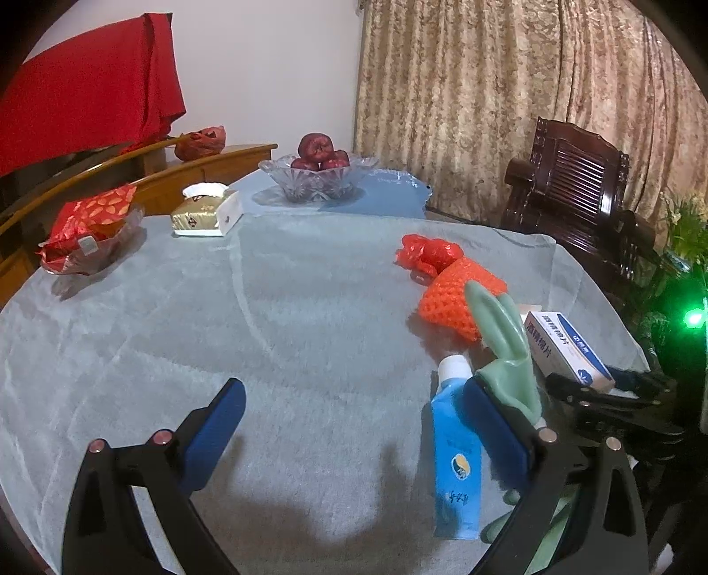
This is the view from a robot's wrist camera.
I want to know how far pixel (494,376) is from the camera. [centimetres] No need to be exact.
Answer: Around 15cm.
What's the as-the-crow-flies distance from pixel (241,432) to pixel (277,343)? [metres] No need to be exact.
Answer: Roughly 0.09m in a straight line.
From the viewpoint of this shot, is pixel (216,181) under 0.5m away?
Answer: no
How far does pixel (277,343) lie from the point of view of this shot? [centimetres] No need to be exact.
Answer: It's roughly 23cm from the lens.
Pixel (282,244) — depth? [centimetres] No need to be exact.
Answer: Looks like 38cm.
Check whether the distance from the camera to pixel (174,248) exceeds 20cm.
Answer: yes
